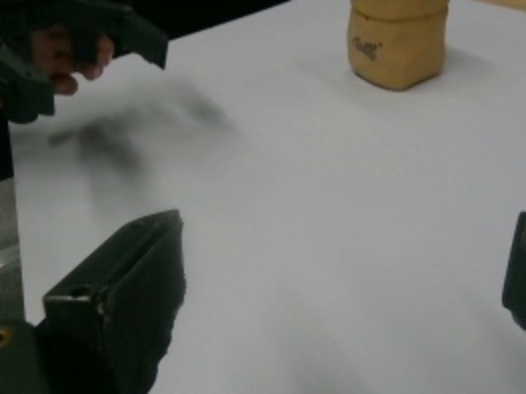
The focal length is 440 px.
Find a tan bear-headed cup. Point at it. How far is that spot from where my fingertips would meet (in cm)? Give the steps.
Where the fingertips would meet: pixel (335, 251), depth ≈ 11.2 cm
Tan bear-headed cup: pixel (401, 9), depth ≈ 31.1 cm
Ahead = object depth - fingertip depth = 31.1 - 11.2 = 19.9 cm
Right of the fingertips ≈ 6.4 cm
Down from the fingertips ≈ -15.9 cm
Total distance = √(ahead² + right² + down²) = √(19.9² + 6.4² + (-15.9)²) = 26.3 cm
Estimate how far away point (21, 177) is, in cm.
35.2
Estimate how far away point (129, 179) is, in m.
0.325
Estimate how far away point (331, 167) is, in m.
0.298
